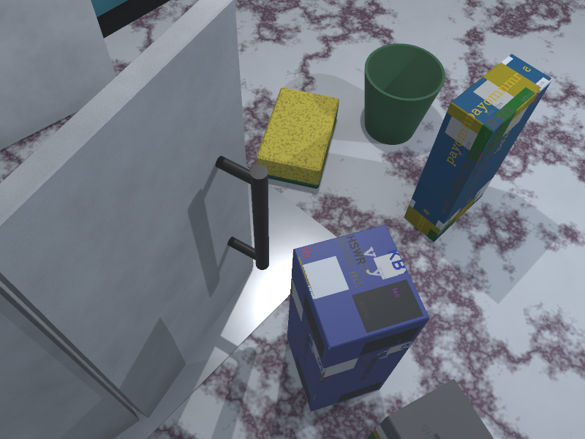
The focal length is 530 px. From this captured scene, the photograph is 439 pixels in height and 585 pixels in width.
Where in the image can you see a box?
(350, 315)

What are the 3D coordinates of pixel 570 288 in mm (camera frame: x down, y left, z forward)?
(68, -274, 521)

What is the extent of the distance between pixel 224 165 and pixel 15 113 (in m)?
0.355

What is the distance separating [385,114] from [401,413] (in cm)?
36.0

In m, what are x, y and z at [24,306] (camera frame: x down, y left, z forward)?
(0.042, 0.128, 0.251)

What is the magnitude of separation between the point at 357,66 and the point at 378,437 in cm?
49.2

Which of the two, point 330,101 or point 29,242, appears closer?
point 29,242

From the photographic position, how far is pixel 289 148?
0.555 metres

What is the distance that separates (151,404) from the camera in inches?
16.99

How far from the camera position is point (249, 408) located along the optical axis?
17.82 inches

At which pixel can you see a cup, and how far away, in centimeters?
[402, 81], 60.6 centimeters

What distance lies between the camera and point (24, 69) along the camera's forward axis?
53.5 centimetres

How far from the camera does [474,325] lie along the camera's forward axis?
0.498m

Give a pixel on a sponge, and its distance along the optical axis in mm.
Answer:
[298, 137], 564 mm

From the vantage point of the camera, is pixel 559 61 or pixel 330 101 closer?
pixel 330 101

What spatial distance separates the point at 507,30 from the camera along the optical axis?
721mm

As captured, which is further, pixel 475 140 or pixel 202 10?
pixel 475 140

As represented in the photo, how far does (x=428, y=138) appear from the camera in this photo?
24.26 inches

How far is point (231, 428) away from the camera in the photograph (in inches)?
17.47

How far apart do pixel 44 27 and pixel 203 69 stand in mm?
340
